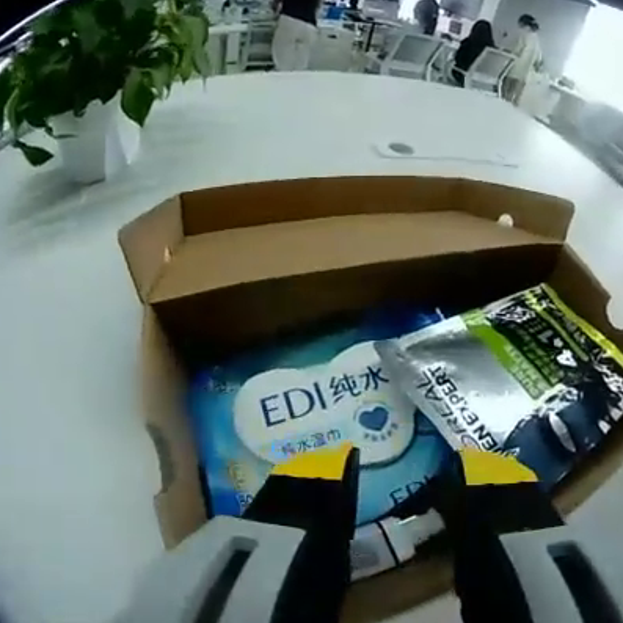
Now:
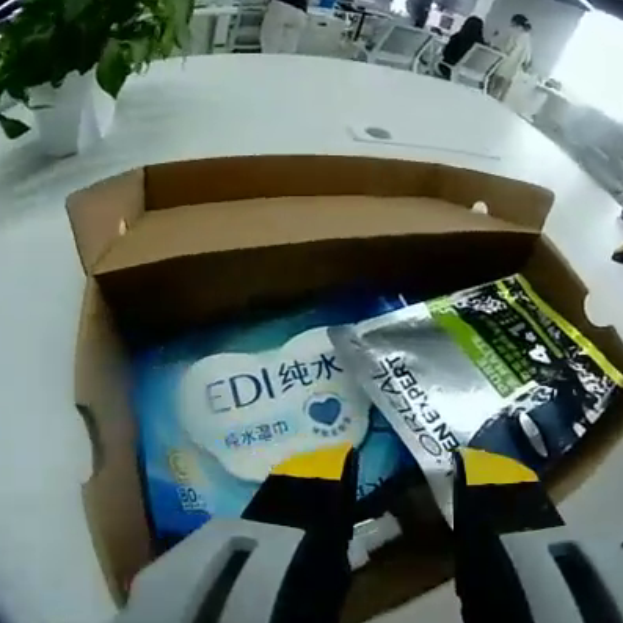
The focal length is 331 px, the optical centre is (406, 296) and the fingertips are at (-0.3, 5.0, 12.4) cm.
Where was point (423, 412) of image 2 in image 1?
[463, 416]
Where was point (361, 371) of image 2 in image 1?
[405, 380]
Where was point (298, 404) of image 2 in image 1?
[349, 413]
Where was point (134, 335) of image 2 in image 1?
[191, 357]
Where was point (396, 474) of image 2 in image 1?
[441, 473]
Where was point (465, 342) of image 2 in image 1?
[498, 351]
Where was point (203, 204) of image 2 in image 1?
[239, 228]
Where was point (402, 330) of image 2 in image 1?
[441, 342]
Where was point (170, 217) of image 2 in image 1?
[209, 242]
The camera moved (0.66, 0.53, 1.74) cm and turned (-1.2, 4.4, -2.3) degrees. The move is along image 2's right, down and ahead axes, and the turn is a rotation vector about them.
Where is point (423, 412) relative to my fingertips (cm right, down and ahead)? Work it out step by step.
Match in image 1: (463, 416)
Lens distortion: small
With the camera's turn undone = (463, 416) rotated by (1.2, -4.4, 2.3) degrees = (432, 409)
Shift in x = 432 - 423 = 9 px, too small to triangulate
Depth ≈ 14.4 cm
Right of the camera ≈ 0.8 cm
Down from the camera ≈ 5.3 cm
From the fingertips = (right, down, depth) - fingertips = (0.8, 5.3, 14.4) - (-0.3, 5.0, 12.4) = (1.1, 0.3, 2.0) cm
Between the fingers? no
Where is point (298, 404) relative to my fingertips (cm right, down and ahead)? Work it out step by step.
Match in image 1: (349, 413)
Lens distortion: too large to triangulate
Depth ≈ 15.2 cm
Right of the camera ≈ -5.3 cm
Down from the camera ≈ 5.3 cm
From the fingertips = (right, down, depth) - fingertips = (-5.3, 5.3, 15.2) - (-0.3, 5.0, 12.4) = (-5.0, 0.3, 2.8) cm
Between the fingers? no
